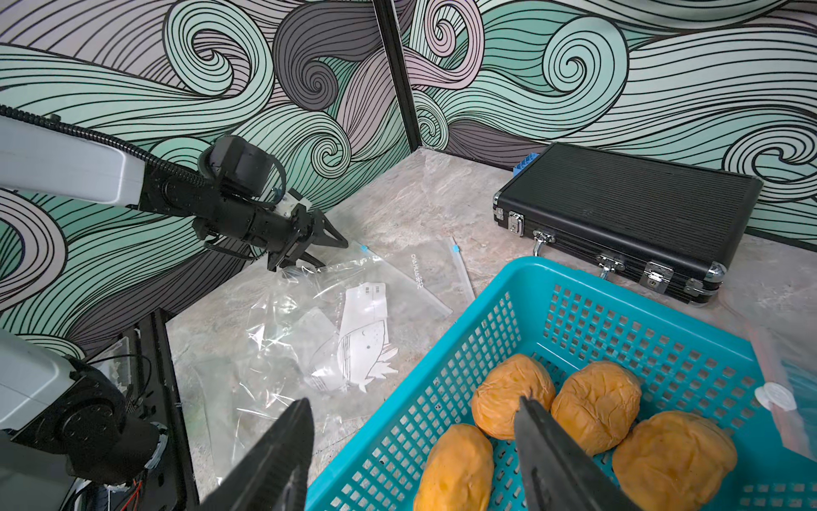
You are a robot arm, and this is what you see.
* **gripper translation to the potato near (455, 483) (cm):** 3.1 right, 18.0 down and 7.2 forward
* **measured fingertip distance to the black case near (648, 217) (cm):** 43.9
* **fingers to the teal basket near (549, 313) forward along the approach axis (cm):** 21.2
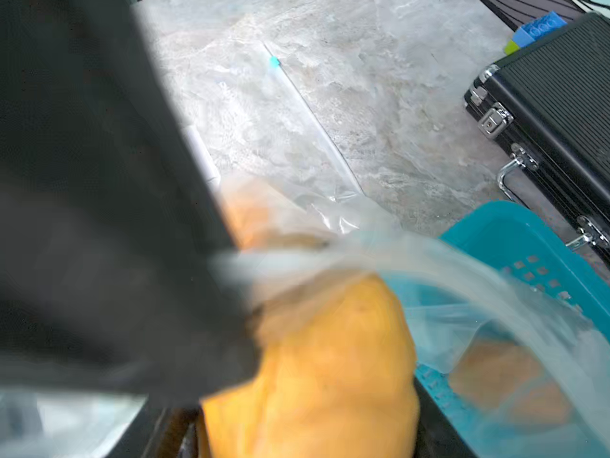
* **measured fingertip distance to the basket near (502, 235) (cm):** 26.0
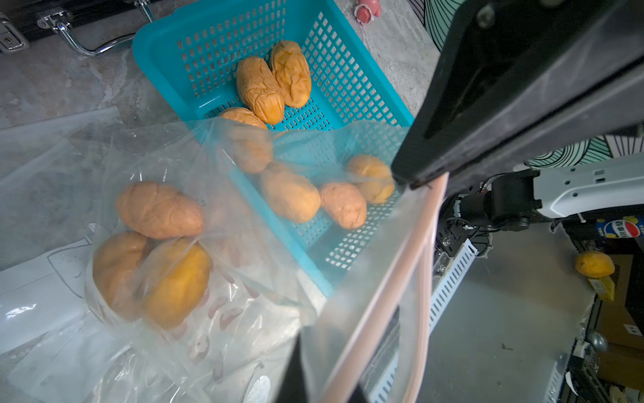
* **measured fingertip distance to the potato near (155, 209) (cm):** 23.4
